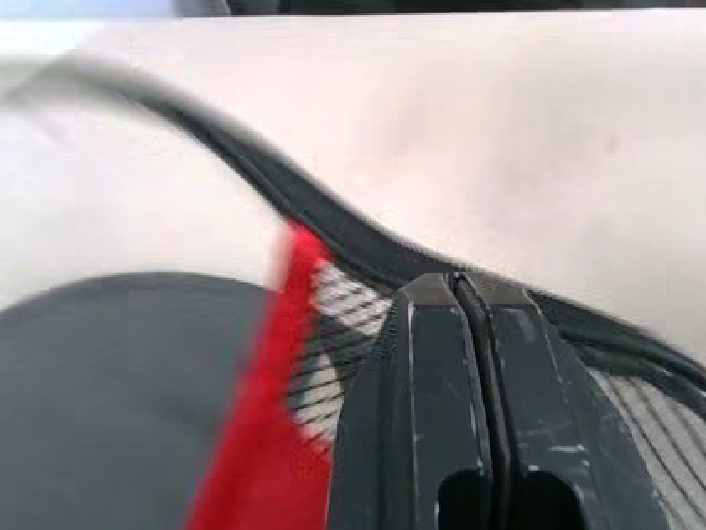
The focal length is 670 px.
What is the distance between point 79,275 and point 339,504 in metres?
0.313

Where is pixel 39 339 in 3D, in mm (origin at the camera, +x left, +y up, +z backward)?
(140, -33, -305)

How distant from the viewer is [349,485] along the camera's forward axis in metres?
0.063

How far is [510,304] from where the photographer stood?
0.080 meters

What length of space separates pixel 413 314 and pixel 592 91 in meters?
0.393

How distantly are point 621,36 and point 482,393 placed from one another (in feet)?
1.604

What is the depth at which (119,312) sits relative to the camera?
0.307 metres

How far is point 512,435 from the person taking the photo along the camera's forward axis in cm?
6.3

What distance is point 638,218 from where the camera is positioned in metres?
0.316

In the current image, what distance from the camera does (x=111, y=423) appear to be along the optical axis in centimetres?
24.8

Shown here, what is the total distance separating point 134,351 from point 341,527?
0.246 m

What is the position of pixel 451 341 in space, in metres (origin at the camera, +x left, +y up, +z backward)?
(-0.011, -0.009, -0.074)

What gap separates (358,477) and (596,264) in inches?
10.19

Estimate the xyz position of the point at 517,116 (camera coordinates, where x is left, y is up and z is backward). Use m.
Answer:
(-0.104, 0.094, -0.406)

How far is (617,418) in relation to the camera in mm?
66

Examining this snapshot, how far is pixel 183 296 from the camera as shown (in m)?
0.308

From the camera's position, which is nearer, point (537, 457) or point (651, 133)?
point (537, 457)

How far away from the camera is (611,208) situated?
32.4cm

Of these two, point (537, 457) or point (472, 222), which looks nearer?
point (537, 457)

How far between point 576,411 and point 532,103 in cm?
38.3
